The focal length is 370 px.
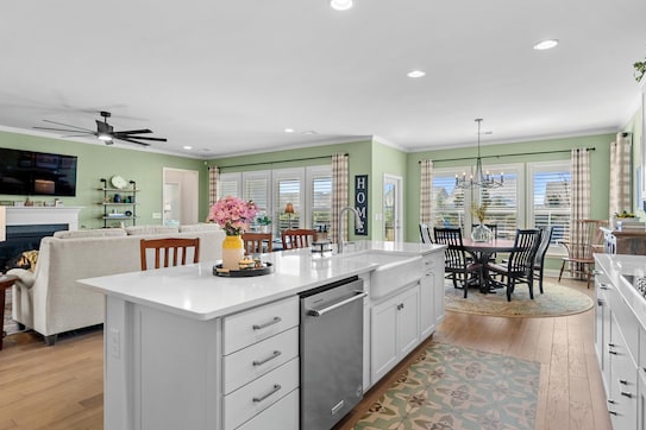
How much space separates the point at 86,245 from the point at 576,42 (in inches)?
187

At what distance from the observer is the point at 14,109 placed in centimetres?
531

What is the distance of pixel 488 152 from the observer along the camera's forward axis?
7191 mm

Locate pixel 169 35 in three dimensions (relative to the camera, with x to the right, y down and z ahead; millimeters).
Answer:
(-1228, -1452, 3015)

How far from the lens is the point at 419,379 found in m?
2.77

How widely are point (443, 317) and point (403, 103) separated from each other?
2.73 metres

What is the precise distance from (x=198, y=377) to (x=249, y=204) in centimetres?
102

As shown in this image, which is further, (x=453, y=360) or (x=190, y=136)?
(x=190, y=136)

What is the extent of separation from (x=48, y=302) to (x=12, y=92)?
2717 mm

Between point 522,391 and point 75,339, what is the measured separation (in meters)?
3.99

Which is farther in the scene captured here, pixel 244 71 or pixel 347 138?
pixel 347 138

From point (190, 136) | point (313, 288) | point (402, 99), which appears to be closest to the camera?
point (313, 288)

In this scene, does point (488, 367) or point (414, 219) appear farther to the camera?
point (414, 219)

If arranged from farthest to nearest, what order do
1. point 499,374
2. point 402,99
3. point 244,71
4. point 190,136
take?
point 190,136 > point 402,99 > point 244,71 > point 499,374

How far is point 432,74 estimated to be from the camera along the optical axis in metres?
3.75

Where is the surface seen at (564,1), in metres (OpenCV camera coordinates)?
(1.63, -1.44, 2.39)

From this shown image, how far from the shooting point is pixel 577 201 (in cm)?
627

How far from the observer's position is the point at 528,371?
113 inches

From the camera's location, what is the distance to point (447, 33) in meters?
2.89

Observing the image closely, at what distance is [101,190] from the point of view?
7619 millimetres

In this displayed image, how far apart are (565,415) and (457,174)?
19.2 ft

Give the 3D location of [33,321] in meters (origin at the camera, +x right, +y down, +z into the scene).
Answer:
(-2.76, 1.02, 3.72)

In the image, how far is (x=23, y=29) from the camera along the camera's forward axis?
9.72ft
